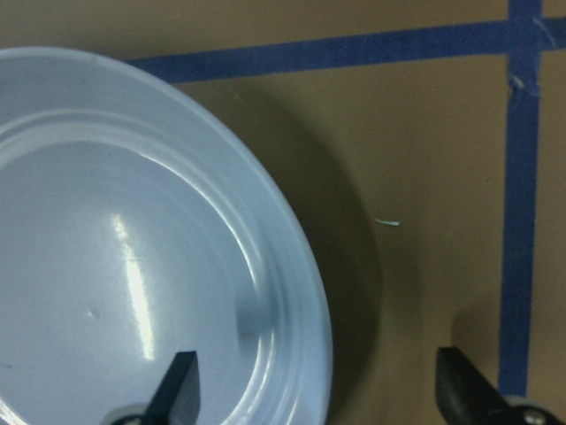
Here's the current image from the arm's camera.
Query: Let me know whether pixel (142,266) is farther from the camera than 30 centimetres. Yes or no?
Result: No.
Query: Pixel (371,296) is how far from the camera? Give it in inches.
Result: About 6.0 inches.
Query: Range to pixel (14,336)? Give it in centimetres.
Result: About 17.8 centimetres.
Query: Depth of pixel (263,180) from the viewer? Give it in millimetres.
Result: About 136 millimetres.
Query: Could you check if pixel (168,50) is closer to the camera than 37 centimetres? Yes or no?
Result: Yes.
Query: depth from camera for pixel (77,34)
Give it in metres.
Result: About 0.154 metres.
